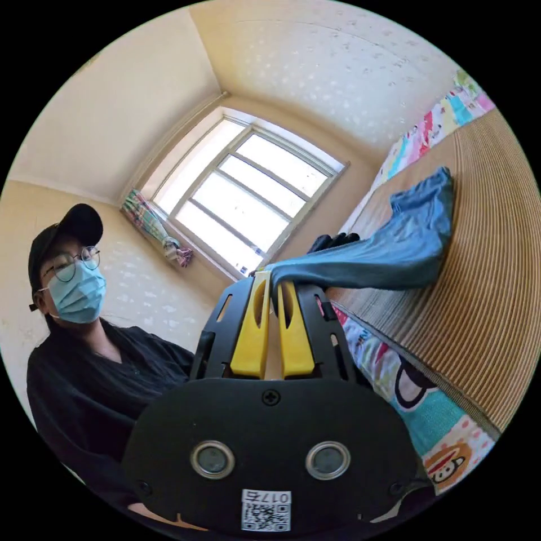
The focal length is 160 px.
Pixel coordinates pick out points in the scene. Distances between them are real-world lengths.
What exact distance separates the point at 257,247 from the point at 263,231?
0.622 feet

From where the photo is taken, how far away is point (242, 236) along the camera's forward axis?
5.507 ft

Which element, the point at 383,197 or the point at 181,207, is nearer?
the point at 383,197

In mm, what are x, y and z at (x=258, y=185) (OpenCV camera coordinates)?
(-129, -1050, 1643)

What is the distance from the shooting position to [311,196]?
159.6 cm

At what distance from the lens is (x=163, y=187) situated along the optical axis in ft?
5.826

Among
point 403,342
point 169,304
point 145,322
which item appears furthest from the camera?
point 169,304

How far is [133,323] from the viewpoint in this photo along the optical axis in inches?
27.57

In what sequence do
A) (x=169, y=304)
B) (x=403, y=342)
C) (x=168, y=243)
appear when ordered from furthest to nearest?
(x=168, y=243), (x=169, y=304), (x=403, y=342)

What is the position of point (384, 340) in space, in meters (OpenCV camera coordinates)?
(0.201, 0.112, 0.219)

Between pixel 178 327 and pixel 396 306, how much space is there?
1211 millimetres

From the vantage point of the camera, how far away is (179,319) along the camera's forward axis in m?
1.056

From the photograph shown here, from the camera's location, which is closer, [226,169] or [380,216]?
[380,216]

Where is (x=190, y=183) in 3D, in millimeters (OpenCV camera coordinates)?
(-1061, -1229, 1740)

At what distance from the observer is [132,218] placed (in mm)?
1429

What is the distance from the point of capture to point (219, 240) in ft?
5.616

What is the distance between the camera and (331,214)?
1.434m

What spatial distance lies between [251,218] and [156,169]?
1559 millimetres

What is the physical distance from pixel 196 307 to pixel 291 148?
6.843ft

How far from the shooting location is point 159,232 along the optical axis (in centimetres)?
145.8

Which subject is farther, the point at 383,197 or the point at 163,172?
the point at 163,172

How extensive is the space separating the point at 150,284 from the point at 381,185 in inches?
72.68

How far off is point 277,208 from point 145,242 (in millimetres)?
1575
